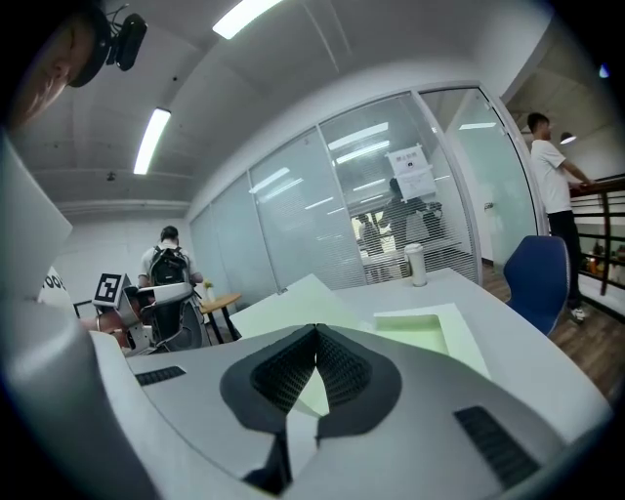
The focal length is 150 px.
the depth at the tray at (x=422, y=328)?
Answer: Somewhere near 1.1 ft.
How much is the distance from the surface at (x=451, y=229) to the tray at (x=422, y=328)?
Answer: About 3.9 ft apart.
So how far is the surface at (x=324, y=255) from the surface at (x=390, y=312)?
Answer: approx 3.7 ft
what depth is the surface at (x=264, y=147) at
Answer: 5.3 ft, roughly.
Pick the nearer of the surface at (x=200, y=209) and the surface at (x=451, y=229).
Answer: I'd say the surface at (x=451, y=229).
